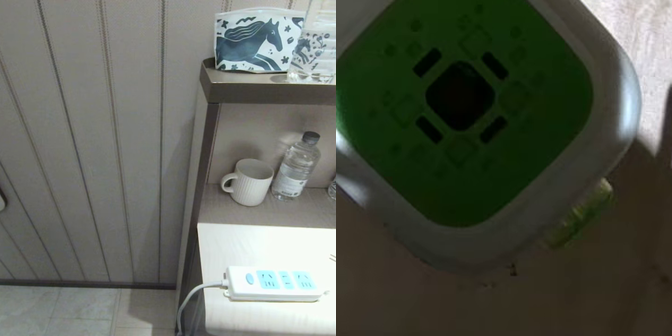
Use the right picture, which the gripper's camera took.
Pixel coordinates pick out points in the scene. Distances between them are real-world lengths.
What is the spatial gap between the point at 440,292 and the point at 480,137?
108 millimetres

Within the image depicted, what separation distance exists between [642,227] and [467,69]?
117 mm

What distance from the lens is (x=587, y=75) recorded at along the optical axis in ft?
0.399

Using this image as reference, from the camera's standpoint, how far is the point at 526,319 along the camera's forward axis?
8.88 inches

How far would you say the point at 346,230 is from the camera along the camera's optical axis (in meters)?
0.212

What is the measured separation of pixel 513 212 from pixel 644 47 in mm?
101

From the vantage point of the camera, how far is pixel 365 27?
0.117 metres

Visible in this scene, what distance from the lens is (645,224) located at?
222 mm

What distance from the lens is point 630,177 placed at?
218 mm

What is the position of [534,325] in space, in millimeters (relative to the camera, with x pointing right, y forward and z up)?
(9, 226, -48)

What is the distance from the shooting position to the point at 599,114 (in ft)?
0.404

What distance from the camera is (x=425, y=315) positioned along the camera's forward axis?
221 millimetres

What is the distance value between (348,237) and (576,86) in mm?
112

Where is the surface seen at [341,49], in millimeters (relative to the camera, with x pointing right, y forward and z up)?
(-27, 117, 19)

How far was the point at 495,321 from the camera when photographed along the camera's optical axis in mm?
225

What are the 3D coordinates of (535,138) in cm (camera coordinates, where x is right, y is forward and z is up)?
(0.5, 12.3, 0.5)
